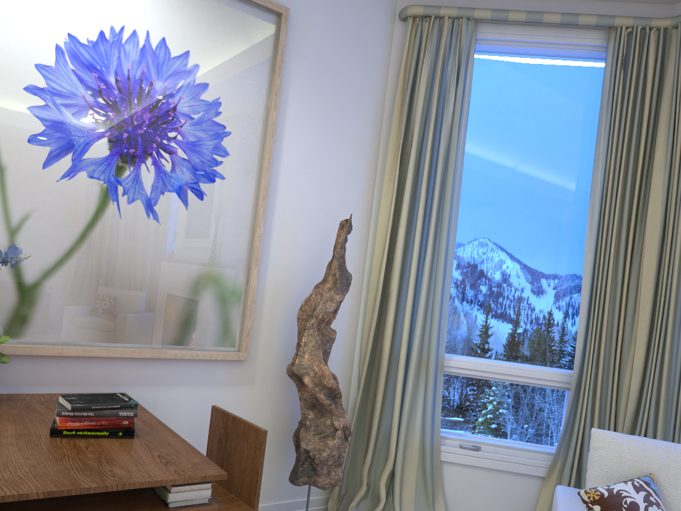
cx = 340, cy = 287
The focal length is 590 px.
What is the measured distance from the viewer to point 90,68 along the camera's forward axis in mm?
2025

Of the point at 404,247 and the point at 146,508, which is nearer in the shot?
the point at 146,508

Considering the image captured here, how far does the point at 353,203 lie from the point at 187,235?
812 mm

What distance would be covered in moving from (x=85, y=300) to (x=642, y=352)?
2237 mm

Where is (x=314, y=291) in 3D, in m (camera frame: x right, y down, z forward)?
(-0.11, 0.02, 2.43)

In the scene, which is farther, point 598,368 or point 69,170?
point 598,368

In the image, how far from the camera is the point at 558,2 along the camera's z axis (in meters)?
2.68

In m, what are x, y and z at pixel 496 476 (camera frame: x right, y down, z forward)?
(0.71, 0.87, 2.70)

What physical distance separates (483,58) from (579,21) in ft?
1.42

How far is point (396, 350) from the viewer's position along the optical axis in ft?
8.97

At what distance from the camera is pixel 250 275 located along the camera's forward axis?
242cm

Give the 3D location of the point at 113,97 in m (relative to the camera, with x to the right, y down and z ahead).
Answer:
(-0.80, -0.67, 2.08)

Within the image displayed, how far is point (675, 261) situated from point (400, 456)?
144 cm

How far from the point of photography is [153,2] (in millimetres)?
2132

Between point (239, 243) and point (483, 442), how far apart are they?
143 cm

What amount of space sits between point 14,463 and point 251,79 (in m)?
1.66

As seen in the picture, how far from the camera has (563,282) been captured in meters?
2.74

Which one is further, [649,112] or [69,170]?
[649,112]

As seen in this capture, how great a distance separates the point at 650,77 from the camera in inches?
101

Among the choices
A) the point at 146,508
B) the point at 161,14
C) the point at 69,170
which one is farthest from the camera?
the point at 161,14

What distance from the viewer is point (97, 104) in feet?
6.72

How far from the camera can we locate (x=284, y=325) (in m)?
2.56

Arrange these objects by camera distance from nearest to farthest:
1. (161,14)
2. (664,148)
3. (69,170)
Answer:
(69,170), (161,14), (664,148)
